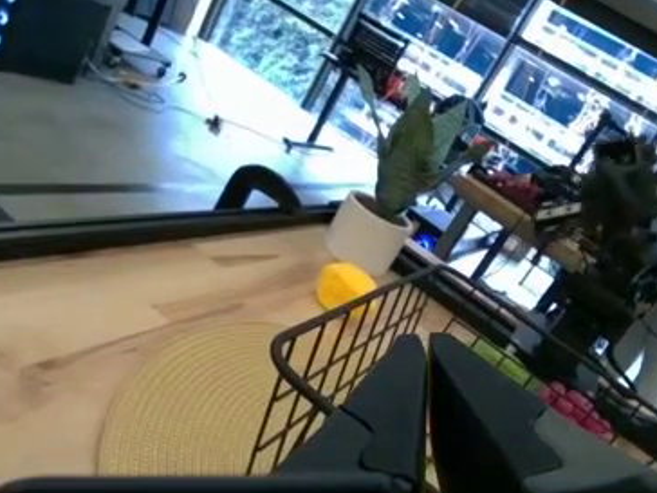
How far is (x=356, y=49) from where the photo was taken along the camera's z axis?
4102 mm

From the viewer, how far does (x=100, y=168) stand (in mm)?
2764

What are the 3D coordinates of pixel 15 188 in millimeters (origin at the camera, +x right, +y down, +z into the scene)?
(-1160, -214, 2256)

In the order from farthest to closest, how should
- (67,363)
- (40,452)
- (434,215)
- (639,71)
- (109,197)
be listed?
(639,71) → (434,215) → (109,197) → (67,363) → (40,452)

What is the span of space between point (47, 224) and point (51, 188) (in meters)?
2.13

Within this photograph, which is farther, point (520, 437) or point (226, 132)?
point (226, 132)

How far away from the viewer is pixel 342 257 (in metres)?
0.74

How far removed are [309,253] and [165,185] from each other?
2398mm

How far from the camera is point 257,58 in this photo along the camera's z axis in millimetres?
4733

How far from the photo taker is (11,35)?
3168 mm

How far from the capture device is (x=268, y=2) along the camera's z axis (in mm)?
4630

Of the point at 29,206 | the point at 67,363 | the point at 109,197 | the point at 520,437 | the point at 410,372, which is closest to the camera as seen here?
the point at 520,437

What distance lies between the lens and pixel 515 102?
3.98 metres

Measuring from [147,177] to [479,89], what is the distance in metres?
2.38

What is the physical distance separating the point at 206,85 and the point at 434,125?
4219 millimetres

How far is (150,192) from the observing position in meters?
2.80

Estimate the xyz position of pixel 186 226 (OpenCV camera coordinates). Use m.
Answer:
(-0.136, -0.019, 0.581)

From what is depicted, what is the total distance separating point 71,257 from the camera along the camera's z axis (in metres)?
0.46

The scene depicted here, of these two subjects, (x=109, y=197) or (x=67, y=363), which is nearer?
(x=67, y=363)

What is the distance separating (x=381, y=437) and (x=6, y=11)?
12.035 ft

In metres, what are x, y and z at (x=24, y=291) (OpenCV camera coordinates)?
(-0.203, 0.030, 0.404)

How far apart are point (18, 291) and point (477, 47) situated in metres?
4.09

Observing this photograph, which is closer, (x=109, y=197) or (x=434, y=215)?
(x=109, y=197)
